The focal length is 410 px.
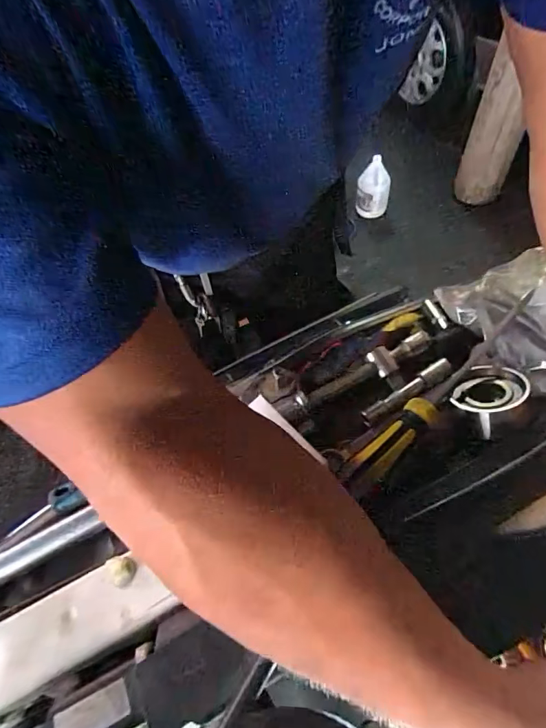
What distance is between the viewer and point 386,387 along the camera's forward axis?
0.371 metres

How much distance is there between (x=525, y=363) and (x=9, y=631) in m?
0.448

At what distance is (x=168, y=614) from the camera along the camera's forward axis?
0.287 metres

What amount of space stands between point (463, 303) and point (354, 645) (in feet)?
0.997

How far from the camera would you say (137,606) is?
0.296m

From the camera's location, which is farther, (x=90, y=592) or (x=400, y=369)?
(x=400, y=369)

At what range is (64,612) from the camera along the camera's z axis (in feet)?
0.988

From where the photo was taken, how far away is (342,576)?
19.3 cm

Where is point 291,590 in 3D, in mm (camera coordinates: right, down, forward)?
(8, 102, 186)

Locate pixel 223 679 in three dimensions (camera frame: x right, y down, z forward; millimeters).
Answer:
(-29, 186, 243)

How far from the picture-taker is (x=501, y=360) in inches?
14.02

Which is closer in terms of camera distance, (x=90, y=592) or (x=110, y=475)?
(x=110, y=475)

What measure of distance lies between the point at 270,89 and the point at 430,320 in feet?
0.877

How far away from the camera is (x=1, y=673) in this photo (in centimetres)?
28.0

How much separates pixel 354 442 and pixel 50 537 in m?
0.260

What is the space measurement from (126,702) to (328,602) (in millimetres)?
165

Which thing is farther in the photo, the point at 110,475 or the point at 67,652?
the point at 67,652

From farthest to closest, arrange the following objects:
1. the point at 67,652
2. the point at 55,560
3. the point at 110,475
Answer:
the point at 55,560
the point at 67,652
the point at 110,475

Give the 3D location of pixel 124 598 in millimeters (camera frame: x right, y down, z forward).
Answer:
(-108, 170, 300)

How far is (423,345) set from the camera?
1.247ft

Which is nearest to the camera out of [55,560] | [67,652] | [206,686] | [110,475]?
[110,475]

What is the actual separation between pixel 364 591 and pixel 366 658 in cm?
2.7

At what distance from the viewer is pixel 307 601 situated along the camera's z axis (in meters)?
0.186
